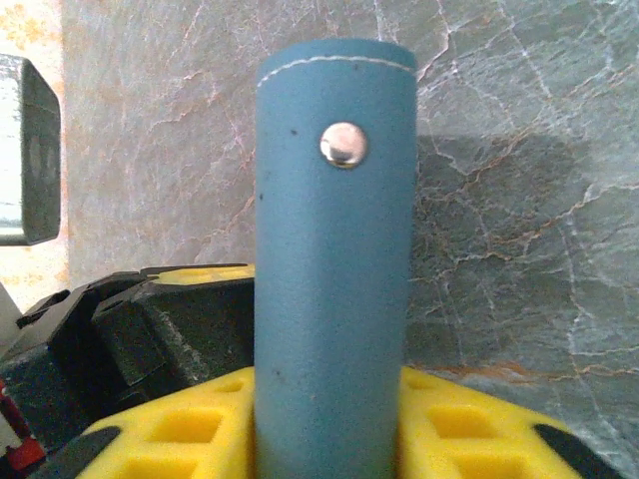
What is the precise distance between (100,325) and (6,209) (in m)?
0.032

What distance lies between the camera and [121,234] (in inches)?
13.56

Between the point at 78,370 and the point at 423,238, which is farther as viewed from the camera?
the point at 423,238

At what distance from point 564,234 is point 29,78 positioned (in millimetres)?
130

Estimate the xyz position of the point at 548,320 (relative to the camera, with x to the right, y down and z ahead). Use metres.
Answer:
(0.056, 0.021, 0.096)

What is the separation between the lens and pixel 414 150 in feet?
0.204

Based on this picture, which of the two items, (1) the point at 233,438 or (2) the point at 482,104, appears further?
(2) the point at 482,104

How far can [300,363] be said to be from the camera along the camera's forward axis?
0.198ft

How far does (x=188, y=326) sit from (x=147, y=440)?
3.5 centimetres

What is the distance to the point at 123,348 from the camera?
0.300 feet

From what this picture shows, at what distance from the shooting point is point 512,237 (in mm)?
101

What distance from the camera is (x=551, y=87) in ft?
0.306

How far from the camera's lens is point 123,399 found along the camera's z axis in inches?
3.56

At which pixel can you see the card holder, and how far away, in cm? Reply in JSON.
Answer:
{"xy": [334, 250], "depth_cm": 5.7}

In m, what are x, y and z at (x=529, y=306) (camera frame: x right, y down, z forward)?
(0.053, 0.018, 0.099)

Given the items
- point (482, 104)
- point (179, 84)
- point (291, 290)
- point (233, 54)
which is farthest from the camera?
point (179, 84)

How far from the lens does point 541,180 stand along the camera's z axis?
9.6 cm

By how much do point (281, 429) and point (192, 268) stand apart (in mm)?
96
